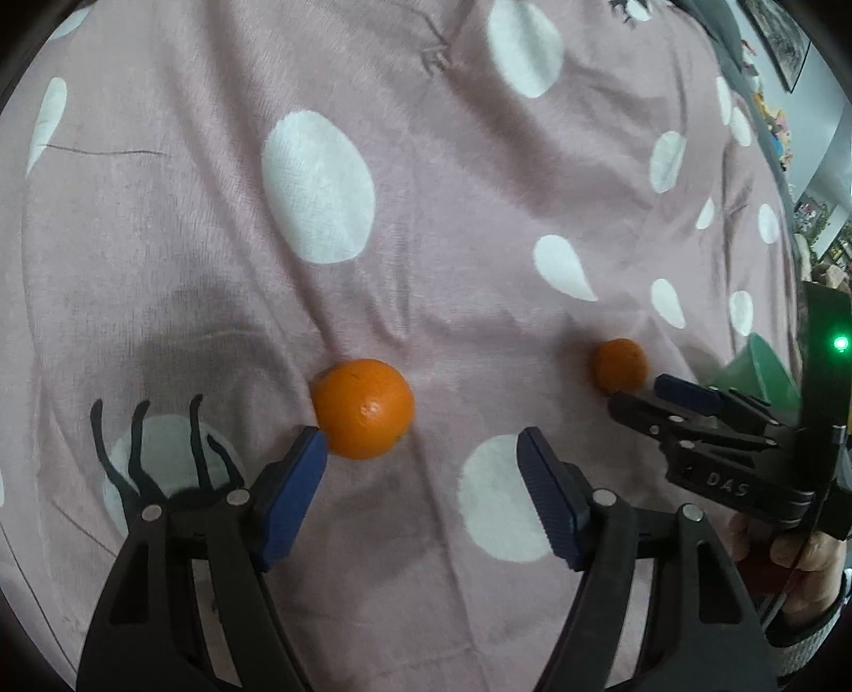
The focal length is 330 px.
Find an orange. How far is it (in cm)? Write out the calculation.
Location: (362, 402)
Edge pixels: (342, 363), (386, 451)
Apparent size = √((386 − 342)² + (451 − 363)²) = 98 px
Physical size ≈ 3.9 cm
Depth = focal length × physical size ÷ apparent size = 330 × 3.9 ÷ 98 = 13.1 cm
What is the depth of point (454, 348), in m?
0.177
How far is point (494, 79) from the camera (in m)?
0.137
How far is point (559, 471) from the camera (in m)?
0.084
